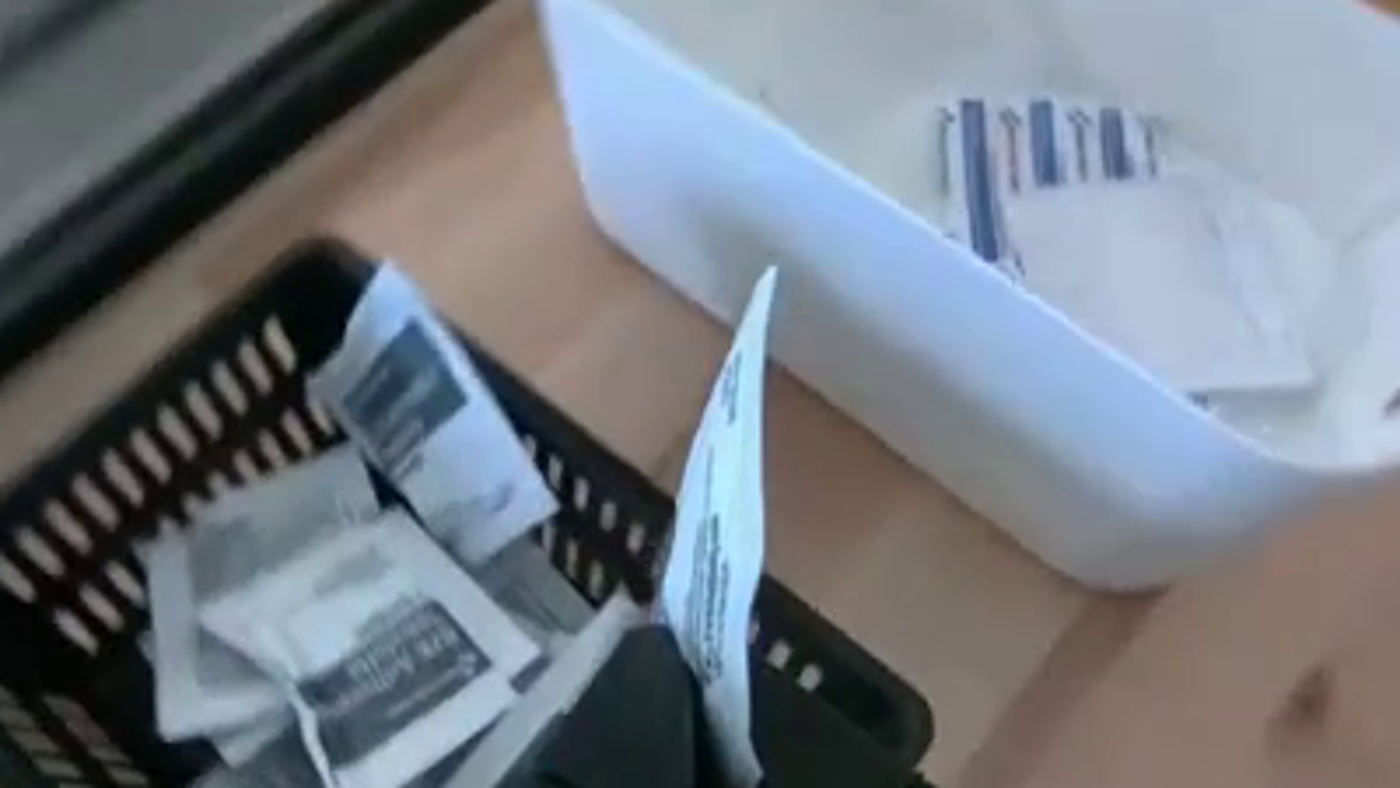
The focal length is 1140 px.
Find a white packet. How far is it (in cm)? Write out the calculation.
Location: (400, 390)
Edge pixels: (351, 323), (517, 535)
Apparent size = sqrt((517 - 351)**2 + (535 - 323)**2) = 269 px
Physical size ~ 5.5 cm
Depth = focal length * physical size / apparent size = 1140 * 5.5 / 269 = 23.3 cm
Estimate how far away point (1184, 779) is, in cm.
23.3
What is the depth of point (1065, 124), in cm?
29.4
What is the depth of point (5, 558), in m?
0.212
